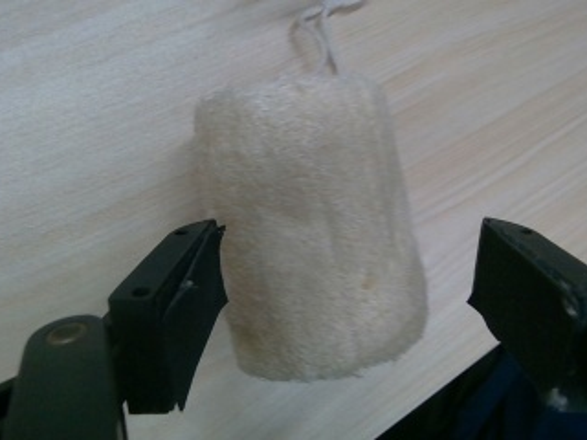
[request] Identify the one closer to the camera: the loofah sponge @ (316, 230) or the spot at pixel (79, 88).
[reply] the loofah sponge @ (316, 230)
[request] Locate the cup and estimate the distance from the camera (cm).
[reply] not in frame
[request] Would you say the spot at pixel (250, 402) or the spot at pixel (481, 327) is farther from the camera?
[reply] the spot at pixel (481, 327)
